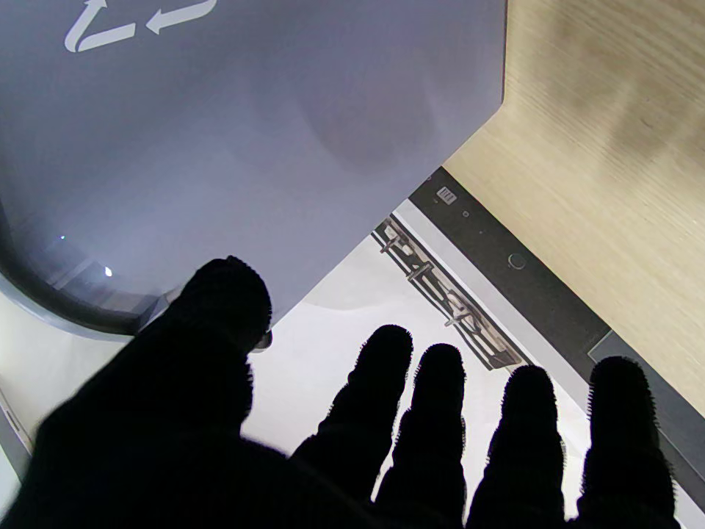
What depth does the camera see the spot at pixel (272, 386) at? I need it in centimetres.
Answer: 52.2 centimetres
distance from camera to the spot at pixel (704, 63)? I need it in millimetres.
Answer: 146 millimetres
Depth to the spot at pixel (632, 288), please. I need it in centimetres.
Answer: 32.1 centimetres
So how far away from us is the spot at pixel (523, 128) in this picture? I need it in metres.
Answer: 0.295 metres
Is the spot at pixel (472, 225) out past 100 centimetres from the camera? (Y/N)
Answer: N
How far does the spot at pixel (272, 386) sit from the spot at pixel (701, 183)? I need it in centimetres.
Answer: 47.6 centimetres
